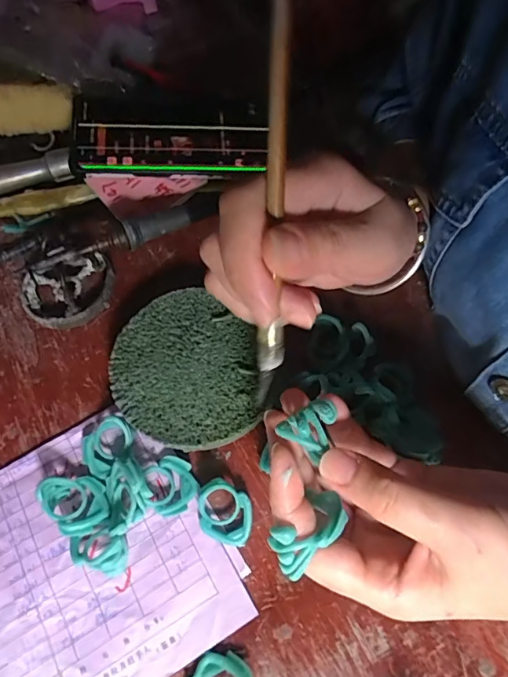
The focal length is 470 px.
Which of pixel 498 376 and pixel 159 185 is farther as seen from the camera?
pixel 159 185

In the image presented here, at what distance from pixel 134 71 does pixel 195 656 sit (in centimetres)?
46.5

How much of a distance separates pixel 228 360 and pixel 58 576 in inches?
6.16

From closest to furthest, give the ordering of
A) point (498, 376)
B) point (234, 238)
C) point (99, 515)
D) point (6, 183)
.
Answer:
point (234, 238) → point (498, 376) → point (99, 515) → point (6, 183)

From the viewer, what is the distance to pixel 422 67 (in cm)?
30.5

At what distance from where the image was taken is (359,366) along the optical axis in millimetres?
306

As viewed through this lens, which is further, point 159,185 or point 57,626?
point 159,185

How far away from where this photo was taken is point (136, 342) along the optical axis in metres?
0.307

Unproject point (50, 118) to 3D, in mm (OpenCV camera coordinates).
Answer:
(-178, -191, 412)

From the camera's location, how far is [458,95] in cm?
25.7

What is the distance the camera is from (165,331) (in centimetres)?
31.0

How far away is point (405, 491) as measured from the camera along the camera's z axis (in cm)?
18.2

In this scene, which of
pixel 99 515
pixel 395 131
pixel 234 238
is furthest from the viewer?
pixel 395 131

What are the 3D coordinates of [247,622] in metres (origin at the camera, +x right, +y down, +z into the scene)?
(-0.003, 0.151, 0.250)

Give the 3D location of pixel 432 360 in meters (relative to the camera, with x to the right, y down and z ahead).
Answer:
(0.117, 0.015, 0.314)

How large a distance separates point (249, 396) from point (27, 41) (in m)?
0.368

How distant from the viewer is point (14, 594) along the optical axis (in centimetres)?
26.0

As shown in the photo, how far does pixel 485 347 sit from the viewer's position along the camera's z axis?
25.5 centimetres

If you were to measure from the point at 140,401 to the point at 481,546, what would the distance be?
0.194 meters

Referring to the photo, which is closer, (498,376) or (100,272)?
(498,376)

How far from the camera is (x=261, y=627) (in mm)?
251

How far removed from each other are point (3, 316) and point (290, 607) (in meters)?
0.279

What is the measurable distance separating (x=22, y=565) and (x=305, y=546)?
0.572 ft
